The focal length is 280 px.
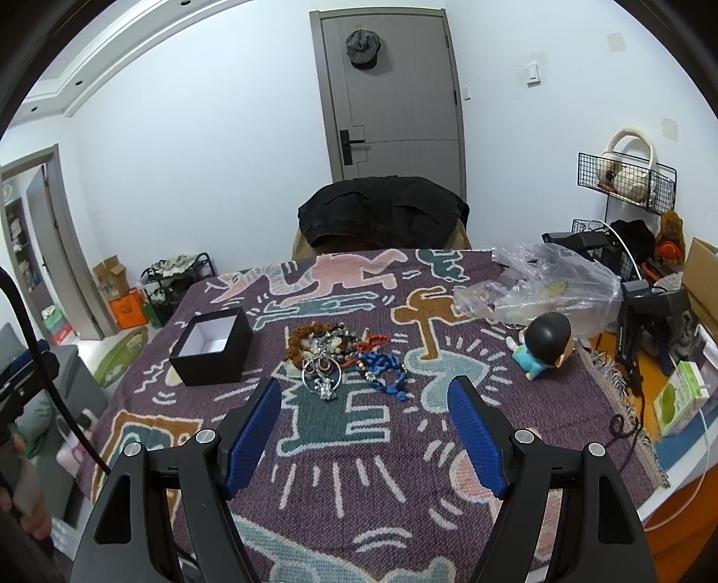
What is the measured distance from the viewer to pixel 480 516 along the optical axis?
7.04 inches

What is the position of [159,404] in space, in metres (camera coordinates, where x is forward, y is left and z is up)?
(0.325, 0.317, -0.148)

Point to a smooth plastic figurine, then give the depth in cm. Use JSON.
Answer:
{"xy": [541, 345], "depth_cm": 26.8}

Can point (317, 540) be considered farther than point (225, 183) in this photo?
No

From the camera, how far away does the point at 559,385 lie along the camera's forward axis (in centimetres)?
27.8

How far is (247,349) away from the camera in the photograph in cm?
41.7

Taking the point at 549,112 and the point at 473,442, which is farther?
the point at 549,112

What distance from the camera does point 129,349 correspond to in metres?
1.688

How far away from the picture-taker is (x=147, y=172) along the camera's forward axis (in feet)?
4.648

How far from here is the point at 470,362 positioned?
0.345 metres

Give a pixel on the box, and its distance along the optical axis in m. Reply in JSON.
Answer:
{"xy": [211, 354], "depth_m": 0.330}

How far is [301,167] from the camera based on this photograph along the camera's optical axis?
5.167ft

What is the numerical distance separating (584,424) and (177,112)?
2384 mm

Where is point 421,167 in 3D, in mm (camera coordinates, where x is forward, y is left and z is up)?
(1605, -377, 915)

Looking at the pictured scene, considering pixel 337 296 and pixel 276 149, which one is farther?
pixel 276 149

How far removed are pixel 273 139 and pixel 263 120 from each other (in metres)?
0.156

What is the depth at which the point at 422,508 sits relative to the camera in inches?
7.82

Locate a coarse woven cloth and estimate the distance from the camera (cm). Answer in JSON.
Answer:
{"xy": [359, 471], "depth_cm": 24.0}

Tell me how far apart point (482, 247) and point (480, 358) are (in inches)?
57.34

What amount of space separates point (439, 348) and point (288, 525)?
0.961 feet

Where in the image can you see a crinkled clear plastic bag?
(538,287)
